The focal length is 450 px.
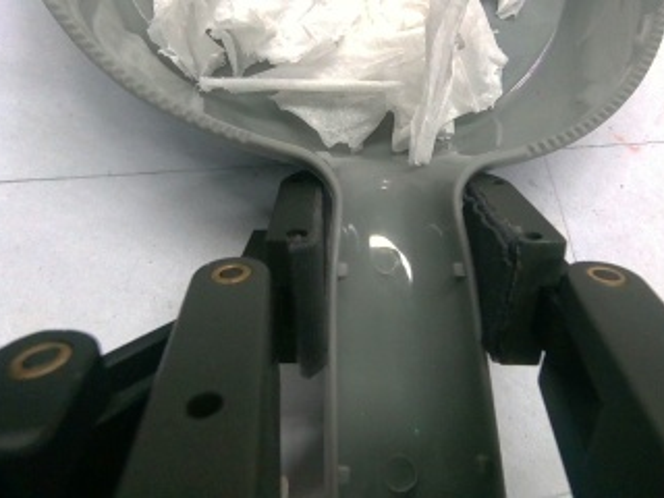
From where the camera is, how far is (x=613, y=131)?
0.14 metres

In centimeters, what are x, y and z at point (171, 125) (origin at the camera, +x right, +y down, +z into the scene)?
(-4.4, -3.4, 12.7)

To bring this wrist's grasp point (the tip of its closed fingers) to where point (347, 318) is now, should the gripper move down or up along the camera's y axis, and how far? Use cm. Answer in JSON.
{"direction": "down", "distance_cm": 1.8}

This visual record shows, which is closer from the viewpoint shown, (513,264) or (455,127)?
(513,264)

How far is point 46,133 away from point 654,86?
0.19 m

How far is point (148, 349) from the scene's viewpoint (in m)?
0.07

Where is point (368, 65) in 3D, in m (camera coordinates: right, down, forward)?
(0.009, -0.046, 0.111)

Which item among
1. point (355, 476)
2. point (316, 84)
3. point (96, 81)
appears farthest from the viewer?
point (96, 81)

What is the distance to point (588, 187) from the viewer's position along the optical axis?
5.17 inches

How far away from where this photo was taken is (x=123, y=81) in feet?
0.29

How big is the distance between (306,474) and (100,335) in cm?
5.7

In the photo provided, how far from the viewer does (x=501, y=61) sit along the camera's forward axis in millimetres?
127

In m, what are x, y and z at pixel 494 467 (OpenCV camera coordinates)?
(0.026, 0.035, 0.070)

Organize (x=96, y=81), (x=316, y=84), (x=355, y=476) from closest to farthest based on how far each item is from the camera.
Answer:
(x=355, y=476)
(x=316, y=84)
(x=96, y=81)

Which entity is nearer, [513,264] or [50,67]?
[513,264]

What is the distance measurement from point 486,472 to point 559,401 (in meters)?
0.02

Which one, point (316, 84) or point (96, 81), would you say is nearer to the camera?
point (316, 84)

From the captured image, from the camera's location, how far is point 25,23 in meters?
0.13

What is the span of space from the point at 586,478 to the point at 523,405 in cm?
5.1

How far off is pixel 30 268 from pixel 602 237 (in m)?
0.15

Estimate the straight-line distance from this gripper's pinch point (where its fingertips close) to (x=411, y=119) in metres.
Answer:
0.03

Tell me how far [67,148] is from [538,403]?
0.14 metres

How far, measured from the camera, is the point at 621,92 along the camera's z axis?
99mm

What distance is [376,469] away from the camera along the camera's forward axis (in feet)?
0.24

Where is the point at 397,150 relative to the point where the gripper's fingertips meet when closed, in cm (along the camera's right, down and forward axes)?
(0.4, -2.0, 0.5)

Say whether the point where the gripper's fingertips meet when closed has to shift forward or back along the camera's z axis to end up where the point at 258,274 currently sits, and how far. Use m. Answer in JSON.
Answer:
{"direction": "back", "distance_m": 0.034}

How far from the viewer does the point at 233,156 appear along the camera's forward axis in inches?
4.86
